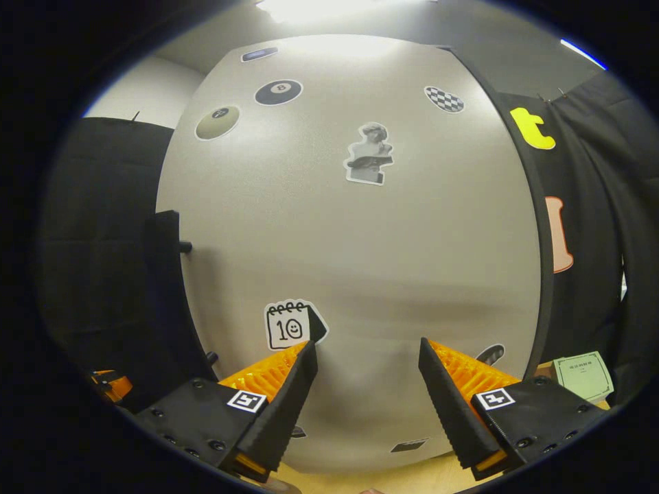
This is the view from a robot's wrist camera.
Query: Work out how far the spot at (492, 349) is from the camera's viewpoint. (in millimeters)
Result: 143 mm
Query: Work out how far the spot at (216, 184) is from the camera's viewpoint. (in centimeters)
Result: 14.5 cm
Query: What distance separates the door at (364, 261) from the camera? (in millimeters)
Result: 145 mm
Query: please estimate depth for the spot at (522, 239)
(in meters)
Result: 0.151 m
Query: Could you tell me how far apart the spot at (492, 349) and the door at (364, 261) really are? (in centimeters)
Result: 16.1 cm
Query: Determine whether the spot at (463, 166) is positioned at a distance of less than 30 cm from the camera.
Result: Yep
